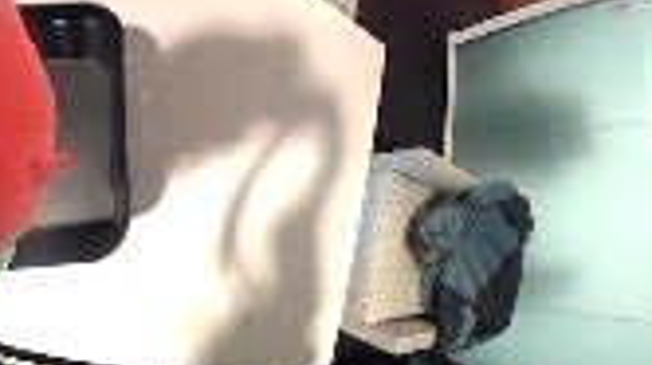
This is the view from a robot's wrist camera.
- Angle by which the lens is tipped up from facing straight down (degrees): 39
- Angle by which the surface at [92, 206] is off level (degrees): 2
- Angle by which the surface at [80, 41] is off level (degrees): 86
